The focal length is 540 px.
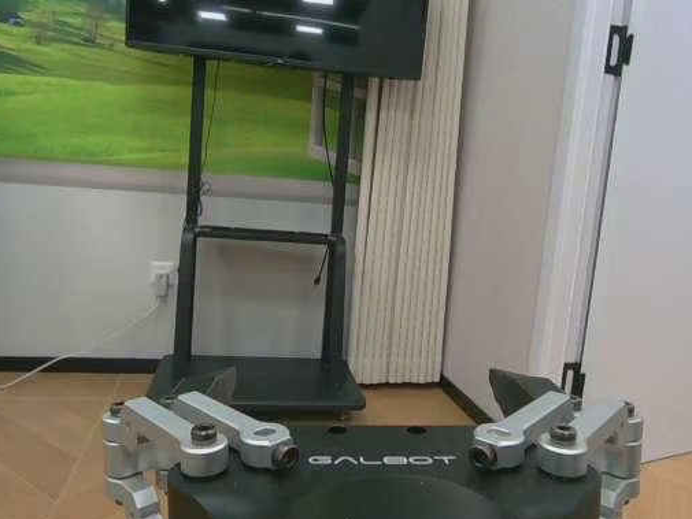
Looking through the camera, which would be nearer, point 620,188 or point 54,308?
point 620,188

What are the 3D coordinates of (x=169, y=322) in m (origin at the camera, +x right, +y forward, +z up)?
(-0.662, 1.997, -0.236)

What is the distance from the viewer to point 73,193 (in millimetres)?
1852

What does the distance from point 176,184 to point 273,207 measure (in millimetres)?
363

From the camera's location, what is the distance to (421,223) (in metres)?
2.024

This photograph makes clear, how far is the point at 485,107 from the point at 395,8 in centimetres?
46.2

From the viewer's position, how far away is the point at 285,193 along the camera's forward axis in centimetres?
203.1

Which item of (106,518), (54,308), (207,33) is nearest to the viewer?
(106,518)

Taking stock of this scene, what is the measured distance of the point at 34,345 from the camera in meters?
1.906

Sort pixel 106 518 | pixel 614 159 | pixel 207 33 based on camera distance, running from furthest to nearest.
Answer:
1. pixel 207 33
2. pixel 614 159
3. pixel 106 518

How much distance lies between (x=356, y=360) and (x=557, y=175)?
99.4cm

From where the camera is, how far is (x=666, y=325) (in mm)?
1627

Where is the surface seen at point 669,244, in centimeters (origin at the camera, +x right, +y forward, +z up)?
(95.2, 158.2, 4.5)

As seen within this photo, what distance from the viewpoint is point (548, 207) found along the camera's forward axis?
154.5 cm

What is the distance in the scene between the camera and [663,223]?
1.566 metres

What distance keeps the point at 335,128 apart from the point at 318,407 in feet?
3.365

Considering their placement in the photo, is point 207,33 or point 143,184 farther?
point 143,184

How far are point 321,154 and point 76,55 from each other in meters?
0.906

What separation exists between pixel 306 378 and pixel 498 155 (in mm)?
1010

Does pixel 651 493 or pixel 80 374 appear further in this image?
pixel 80 374

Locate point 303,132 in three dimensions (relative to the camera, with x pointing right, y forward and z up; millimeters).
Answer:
(-160, 2009, 479)

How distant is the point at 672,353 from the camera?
165.0 cm

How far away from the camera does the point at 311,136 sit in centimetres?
201.9
